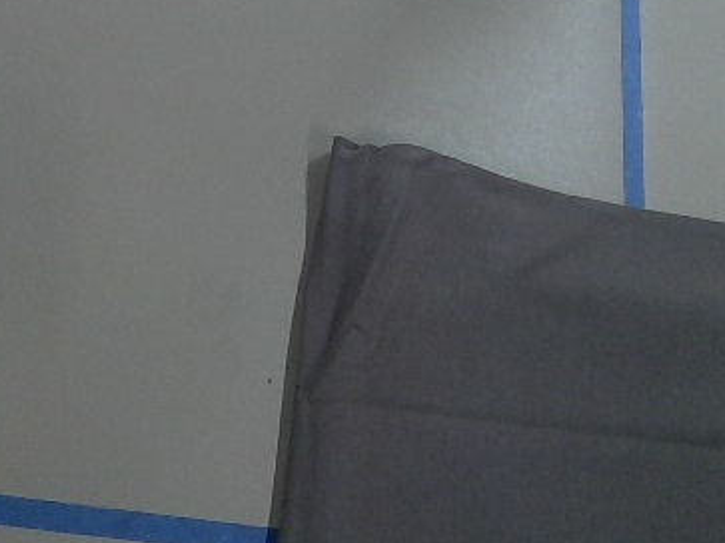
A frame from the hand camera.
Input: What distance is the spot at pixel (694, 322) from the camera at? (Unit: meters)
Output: 0.420 m
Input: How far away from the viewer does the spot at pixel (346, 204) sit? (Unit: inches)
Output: 15.2 in
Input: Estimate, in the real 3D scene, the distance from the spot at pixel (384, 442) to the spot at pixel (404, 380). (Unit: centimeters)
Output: 2.6 cm
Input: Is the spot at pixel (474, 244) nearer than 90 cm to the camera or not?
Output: yep
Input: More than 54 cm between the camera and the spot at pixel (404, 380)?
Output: nope
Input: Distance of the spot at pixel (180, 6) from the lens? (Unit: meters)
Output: 0.389 m
